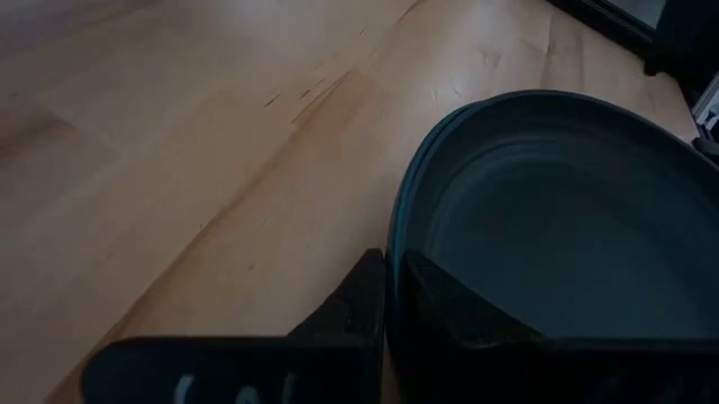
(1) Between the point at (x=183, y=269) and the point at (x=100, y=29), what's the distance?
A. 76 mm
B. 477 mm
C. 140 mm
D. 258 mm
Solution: C
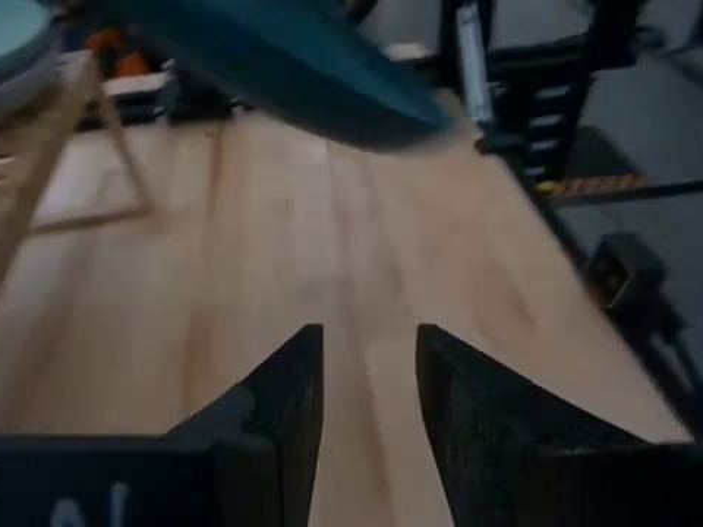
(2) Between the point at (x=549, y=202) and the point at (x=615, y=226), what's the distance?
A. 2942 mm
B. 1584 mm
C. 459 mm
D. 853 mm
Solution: B
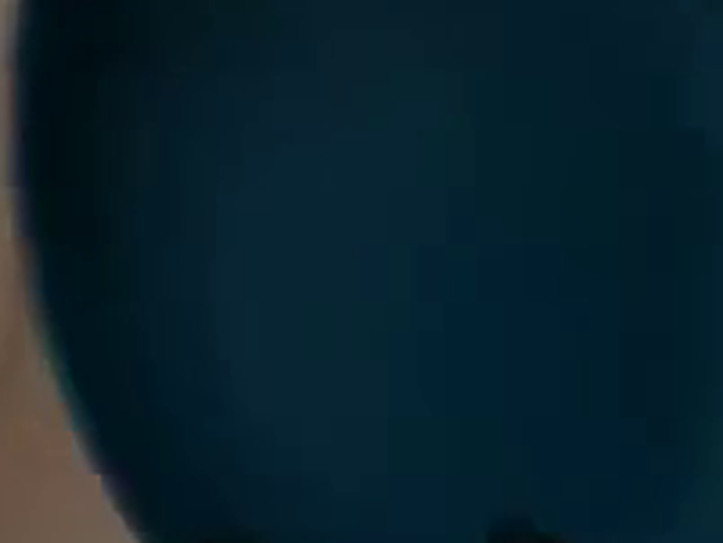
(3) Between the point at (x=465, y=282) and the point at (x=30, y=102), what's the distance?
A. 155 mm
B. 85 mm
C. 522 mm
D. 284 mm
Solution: B
